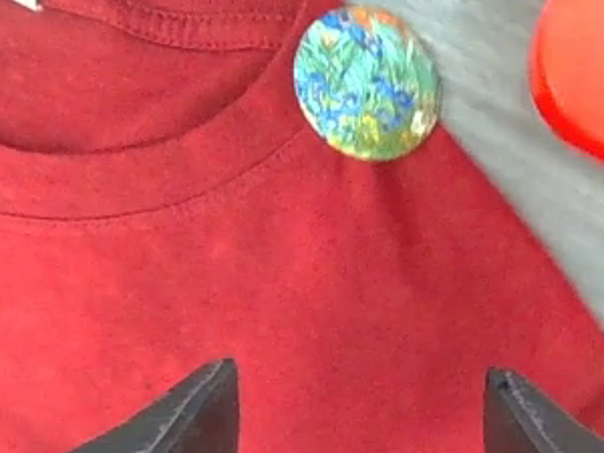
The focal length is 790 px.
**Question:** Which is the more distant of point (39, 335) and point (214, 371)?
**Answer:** point (39, 335)

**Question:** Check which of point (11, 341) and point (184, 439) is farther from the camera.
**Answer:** point (11, 341)

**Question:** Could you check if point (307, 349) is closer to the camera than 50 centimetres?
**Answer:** yes

